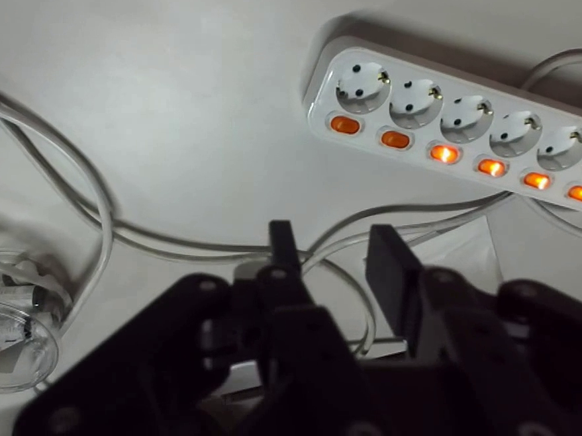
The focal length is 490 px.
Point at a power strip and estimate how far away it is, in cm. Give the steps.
Position in the image: (397, 106)
Opposite edges: (476, 182), (507, 86)
Size in the image = sqrt((507 - 476)**2 + (182 - 86)**2) = 101 px
Real size ~ 7.7 cm
Depth = focal length * real size / size in the image = 490 * 7.7 / 101 = 37.4 cm
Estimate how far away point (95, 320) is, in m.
0.520
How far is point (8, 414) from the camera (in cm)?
59.8
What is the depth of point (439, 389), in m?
0.090
